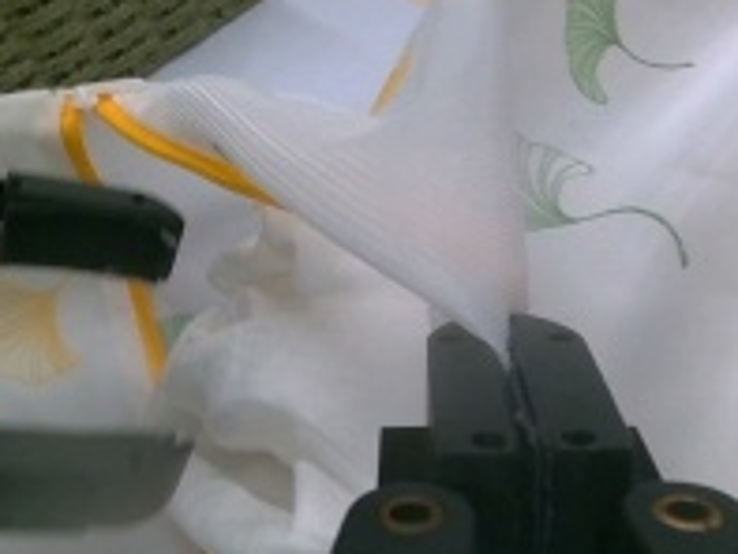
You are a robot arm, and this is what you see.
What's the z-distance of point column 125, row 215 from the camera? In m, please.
0.203 m
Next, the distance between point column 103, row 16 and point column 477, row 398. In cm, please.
32.1 cm
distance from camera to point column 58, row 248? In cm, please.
20.3 cm
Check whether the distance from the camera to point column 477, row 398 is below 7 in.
yes
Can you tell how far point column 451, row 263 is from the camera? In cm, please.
12.1 cm
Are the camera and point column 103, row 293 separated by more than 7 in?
yes
